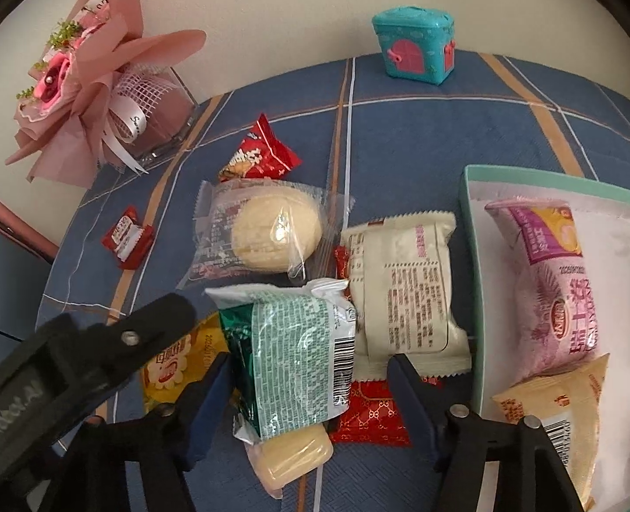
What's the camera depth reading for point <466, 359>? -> 10.5 cm
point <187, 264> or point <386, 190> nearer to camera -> Point <386, 190>
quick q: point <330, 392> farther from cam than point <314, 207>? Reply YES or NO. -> NO
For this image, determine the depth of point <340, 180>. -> 19.9 cm
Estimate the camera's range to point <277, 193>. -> 15.0 cm
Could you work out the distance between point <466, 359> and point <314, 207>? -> 11.7 cm
